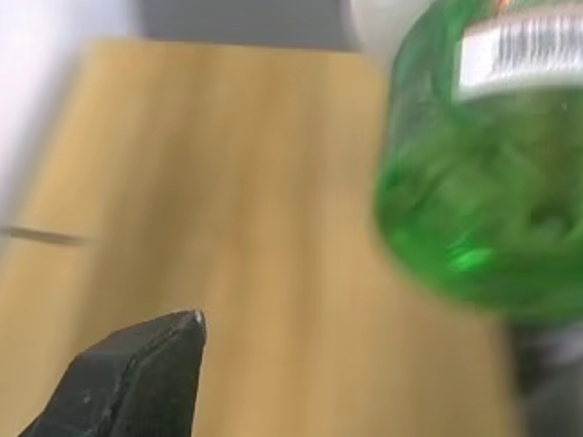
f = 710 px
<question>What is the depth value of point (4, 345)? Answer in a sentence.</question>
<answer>The depth is 37.7 centimetres.</answer>
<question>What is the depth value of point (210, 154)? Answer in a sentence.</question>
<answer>The depth is 50.0 centimetres.</answer>
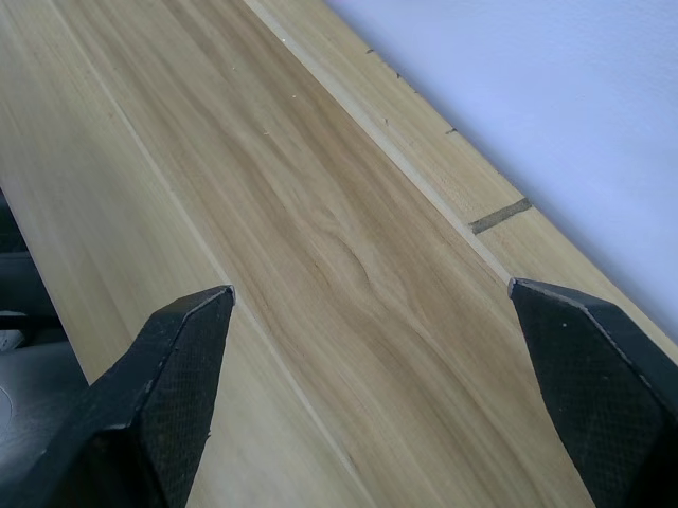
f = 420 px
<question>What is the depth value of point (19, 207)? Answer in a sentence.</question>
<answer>The depth is 25.8 centimetres.</answer>
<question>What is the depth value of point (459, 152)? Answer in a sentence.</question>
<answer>The depth is 26.5 centimetres.</answer>
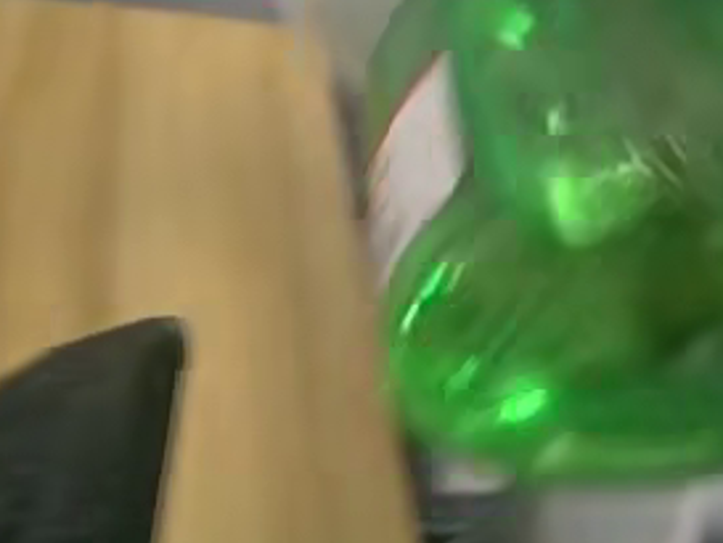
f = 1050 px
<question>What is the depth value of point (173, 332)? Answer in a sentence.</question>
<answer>The depth is 9.3 centimetres.</answer>
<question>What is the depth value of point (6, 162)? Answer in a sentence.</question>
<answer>The depth is 45.1 centimetres.</answer>
